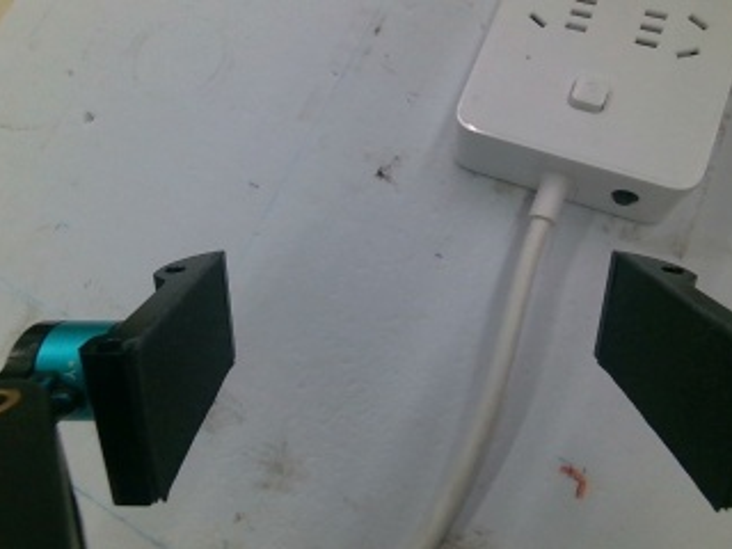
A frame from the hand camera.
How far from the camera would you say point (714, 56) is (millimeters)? 171 millimeters
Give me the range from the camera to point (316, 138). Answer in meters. 0.221 meters
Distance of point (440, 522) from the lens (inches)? 6.5 inches
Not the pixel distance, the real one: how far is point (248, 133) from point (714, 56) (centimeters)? 18.5 centimeters
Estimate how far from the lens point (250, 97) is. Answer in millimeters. 233 millimeters
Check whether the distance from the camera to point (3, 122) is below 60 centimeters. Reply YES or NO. YES
